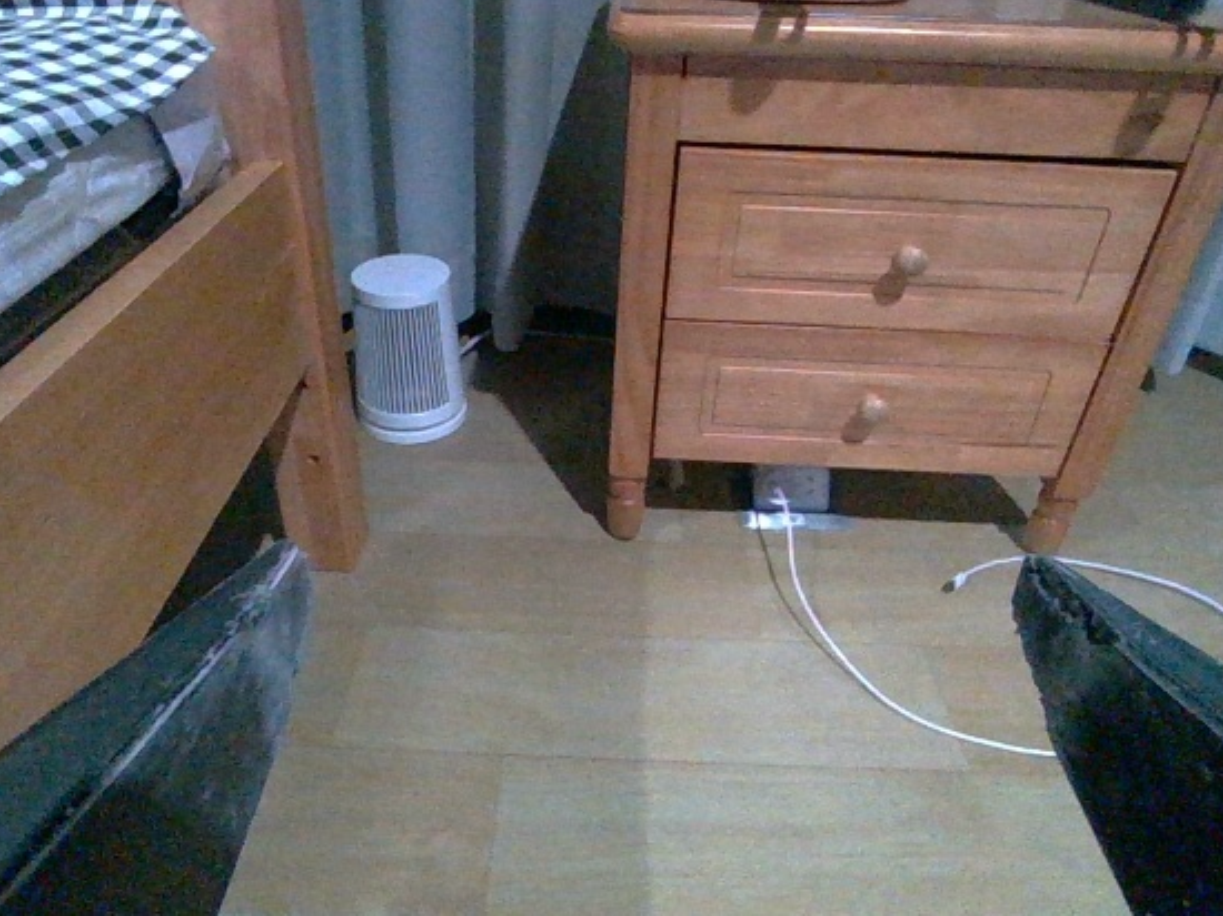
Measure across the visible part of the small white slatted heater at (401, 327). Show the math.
Real size ≈ 21.0 cm
Edges: (392, 257), (417, 442)
Apparent size = √((417 - 392)² + (442 - 257)²) = 187 px
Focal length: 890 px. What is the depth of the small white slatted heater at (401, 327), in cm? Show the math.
Depth = focal length · real size / apparent size = 890 · 21.0 / 187 = 99.9 cm
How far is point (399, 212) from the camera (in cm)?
110.6
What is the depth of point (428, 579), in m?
0.848
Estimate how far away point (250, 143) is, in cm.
64.8
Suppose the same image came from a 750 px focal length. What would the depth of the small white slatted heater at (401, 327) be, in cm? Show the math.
Depth = focal length · real size / apparent size = 750 · 21.0 / 187 = 84.2 cm
